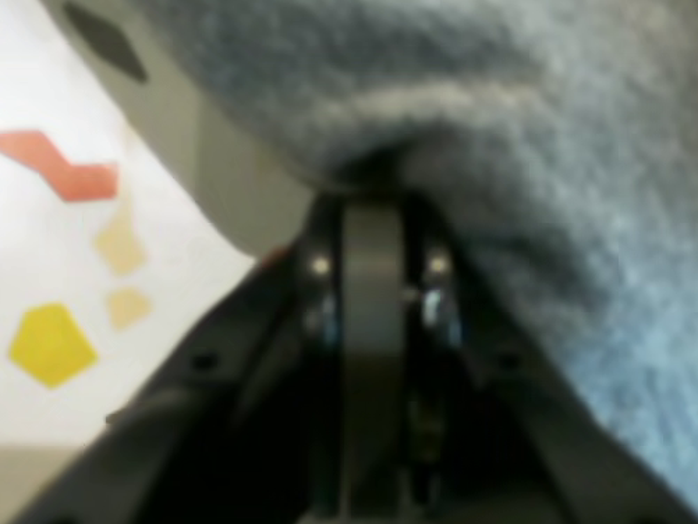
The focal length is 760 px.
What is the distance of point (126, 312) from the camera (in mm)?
121

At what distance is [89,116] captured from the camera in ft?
0.394

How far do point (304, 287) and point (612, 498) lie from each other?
46 mm

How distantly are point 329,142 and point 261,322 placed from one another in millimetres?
29

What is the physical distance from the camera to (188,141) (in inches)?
4.89

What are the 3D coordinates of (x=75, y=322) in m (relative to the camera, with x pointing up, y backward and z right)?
(-0.010, -0.119, -0.042)

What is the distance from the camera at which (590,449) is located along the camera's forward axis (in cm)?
7.3

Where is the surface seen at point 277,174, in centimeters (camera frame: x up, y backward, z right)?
(1.4, -12.8, -1.2)

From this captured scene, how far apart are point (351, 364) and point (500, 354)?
18 millimetres

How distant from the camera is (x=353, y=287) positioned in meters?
0.094

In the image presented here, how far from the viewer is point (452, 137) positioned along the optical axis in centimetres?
10.5

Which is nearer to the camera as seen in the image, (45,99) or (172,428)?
(172,428)

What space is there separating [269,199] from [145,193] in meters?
0.020

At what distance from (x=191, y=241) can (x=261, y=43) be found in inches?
1.39

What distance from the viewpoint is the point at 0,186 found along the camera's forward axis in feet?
0.381

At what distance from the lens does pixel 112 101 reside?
121 millimetres

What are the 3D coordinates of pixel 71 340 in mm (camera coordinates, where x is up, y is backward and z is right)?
(-12, -118, -43)

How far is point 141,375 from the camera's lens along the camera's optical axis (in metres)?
0.121
